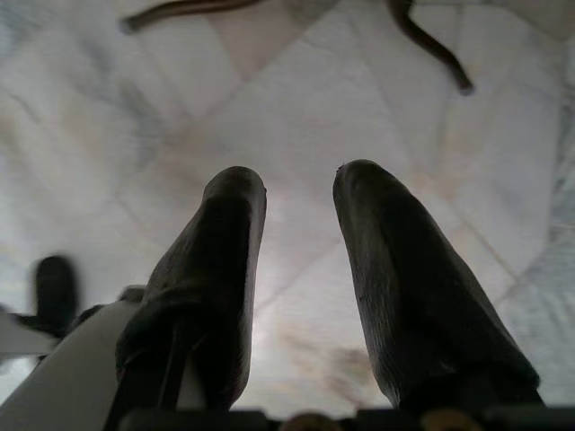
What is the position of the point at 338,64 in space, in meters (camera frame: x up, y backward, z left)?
(0.282, -0.696, -0.100)

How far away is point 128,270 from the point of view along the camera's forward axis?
0.649 metres

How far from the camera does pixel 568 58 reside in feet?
2.759

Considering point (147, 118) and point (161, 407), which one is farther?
point (147, 118)

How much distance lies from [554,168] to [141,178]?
883 mm

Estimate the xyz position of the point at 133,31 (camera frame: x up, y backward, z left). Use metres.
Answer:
(0.320, -0.646, 0.272)

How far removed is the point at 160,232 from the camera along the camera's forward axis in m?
0.655

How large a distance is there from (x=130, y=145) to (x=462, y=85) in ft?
2.249

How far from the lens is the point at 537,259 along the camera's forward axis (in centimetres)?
77.9

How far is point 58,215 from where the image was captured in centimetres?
63.5

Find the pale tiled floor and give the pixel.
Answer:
(288, 107)

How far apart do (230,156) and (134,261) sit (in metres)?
0.255

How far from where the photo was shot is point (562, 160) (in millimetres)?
822

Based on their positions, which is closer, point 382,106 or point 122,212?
point 122,212

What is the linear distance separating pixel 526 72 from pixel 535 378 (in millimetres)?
966

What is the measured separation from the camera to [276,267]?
0.684 m

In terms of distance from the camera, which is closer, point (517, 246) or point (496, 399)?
point (496, 399)

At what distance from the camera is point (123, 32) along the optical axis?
646mm
